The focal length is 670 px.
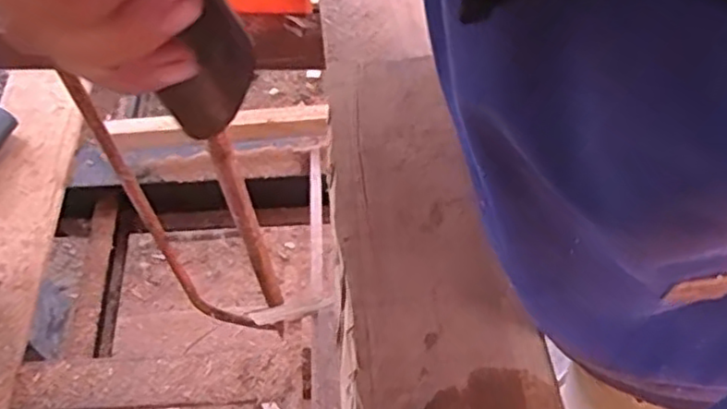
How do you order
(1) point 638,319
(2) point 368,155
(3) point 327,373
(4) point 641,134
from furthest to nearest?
1. (3) point 327,373
2. (2) point 368,155
3. (1) point 638,319
4. (4) point 641,134

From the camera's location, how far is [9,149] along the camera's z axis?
1.365 m

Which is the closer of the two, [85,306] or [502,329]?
[502,329]

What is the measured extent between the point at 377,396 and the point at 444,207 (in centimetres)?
16.1

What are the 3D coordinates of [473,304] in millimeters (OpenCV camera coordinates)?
(79, 72, 484)

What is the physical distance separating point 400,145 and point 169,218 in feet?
3.403

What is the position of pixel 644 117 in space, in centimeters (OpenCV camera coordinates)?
(10.6, -3.3, 25.4)

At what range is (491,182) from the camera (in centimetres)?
37.5

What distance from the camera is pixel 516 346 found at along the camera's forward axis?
466mm

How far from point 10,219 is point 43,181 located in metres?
0.100

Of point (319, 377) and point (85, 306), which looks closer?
point (319, 377)

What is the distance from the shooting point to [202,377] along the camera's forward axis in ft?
3.713

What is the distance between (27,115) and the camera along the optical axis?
1.426 m

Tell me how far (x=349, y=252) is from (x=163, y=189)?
3.488 feet

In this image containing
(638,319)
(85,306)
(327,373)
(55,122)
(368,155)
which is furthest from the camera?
(55,122)

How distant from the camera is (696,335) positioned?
0.434 meters

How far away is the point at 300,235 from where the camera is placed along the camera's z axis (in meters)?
2.227

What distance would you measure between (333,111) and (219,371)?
0.695m

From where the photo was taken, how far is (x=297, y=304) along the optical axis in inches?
47.04

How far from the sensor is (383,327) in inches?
18.47

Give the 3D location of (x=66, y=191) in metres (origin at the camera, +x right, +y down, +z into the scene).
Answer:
(-0.593, -0.026, 1.333)

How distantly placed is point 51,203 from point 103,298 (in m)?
0.213

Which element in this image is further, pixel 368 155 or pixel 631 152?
pixel 368 155
